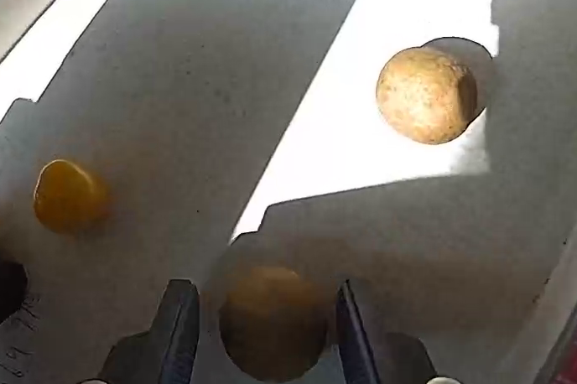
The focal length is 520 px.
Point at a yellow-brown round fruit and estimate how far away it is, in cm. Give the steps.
Location: (424, 90)
Edge pixels: (383, 66), (469, 124)
Size in the image = √((469 − 383)² + (124 − 66)²) = 104 px
Real size ≈ 2.6 cm
Distance from the camera = focal length × real size / size in the image = 520 × 2.6 / 104 = 13.0 cm
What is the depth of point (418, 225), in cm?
13.3
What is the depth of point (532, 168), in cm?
13.2
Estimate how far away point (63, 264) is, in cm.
14.6
